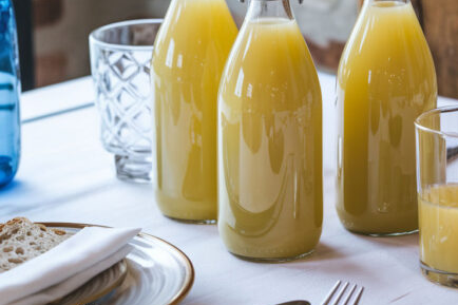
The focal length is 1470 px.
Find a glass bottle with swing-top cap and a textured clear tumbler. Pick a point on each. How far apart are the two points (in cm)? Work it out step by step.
Glass bottle with swing-top cap: pixel (271, 109), depth ≈ 90.3 cm
Textured clear tumbler: pixel (125, 93), depth ≈ 106.7 cm
Gap in the image plane ≈ 11.2 cm
Depth gap = 106.7 − 90.3 = 16.4 cm
Distance = √(gap in the image plane² + depth gap²) = √(11.2² + 16.4²) = 19.9 cm
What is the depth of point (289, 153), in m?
0.908
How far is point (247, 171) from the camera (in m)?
0.910
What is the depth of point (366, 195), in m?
0.965
